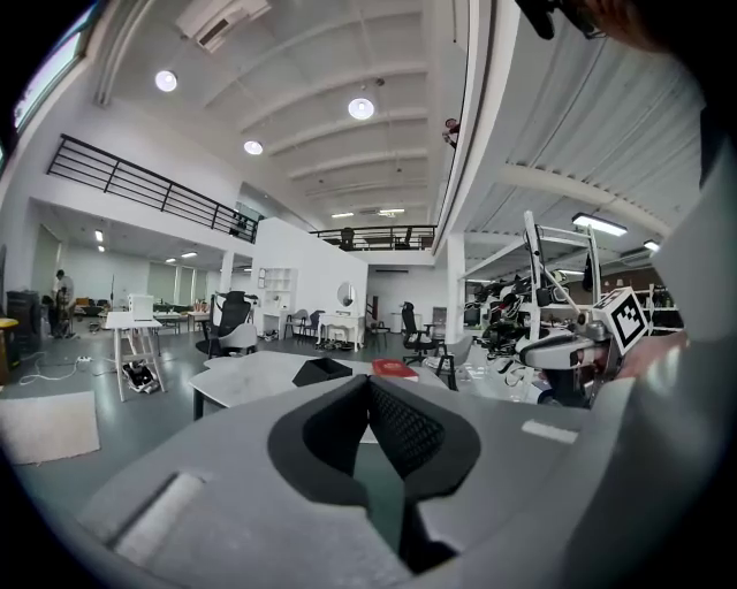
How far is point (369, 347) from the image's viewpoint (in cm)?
407.5

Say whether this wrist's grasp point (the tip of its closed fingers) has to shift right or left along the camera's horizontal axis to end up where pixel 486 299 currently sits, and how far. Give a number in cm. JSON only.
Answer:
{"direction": "right", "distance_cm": 125.0}

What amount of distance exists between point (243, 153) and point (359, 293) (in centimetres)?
612.9

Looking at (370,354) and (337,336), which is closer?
(370,354)

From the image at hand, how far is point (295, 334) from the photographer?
461.5 centimetres

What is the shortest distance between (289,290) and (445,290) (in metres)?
4.861

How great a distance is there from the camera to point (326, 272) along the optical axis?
4.493m

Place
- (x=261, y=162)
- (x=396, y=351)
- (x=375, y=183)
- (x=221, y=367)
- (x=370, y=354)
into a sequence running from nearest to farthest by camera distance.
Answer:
(x=221, y=367) < (x=370, y=354) < (x=396, y=351) < (x=261, y=162) < (x=375, y=183)

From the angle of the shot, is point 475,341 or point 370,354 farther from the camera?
point 370,354

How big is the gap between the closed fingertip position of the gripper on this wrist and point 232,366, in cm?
106.5

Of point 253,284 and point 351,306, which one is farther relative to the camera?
point 253,284

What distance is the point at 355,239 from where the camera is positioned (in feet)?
20.785

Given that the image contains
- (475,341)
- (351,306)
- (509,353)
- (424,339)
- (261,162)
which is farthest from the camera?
(261,162)

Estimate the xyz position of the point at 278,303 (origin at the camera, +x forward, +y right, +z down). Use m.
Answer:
(4.633, -2.541, 0.352)

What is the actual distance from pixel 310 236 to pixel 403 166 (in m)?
4.431

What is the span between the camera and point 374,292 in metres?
5.961

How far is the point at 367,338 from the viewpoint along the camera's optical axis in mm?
4927

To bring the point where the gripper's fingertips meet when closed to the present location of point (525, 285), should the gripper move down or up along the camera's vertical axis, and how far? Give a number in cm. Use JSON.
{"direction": "up", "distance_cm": 8.9}

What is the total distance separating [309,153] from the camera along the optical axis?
17.322ft

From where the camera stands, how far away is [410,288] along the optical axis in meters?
5.762

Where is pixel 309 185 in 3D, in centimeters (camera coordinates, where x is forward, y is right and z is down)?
(695.7, -262.5, -477.3)

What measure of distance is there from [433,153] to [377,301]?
5284 millimetres

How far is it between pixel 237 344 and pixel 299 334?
3.120 meters

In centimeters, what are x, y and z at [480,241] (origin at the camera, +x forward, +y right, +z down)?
(315.8, 235.4, -103.7)

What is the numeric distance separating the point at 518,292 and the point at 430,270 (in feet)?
15.995

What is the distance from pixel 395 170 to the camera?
5894 mm

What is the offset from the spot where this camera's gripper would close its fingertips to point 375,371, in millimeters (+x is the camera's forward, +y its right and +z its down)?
(793, 40, 389)
